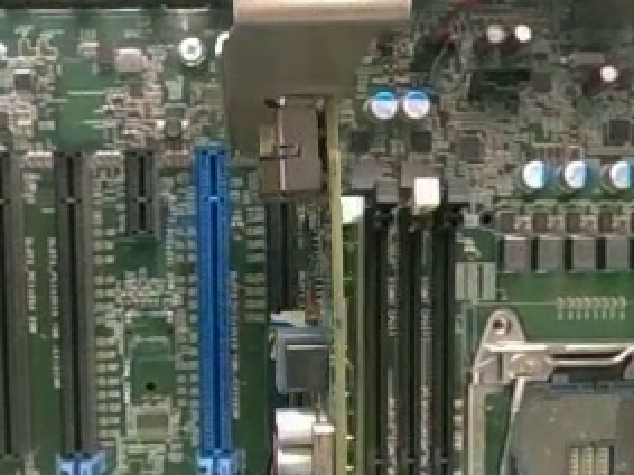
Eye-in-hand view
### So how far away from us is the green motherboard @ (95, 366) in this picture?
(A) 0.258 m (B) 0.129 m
A

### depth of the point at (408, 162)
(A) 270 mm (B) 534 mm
A

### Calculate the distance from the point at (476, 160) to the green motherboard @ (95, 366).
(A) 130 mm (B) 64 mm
A

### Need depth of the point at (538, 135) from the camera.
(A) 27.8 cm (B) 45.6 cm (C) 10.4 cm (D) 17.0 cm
A

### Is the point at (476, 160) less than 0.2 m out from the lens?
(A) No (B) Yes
A

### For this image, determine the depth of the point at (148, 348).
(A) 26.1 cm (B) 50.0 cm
A

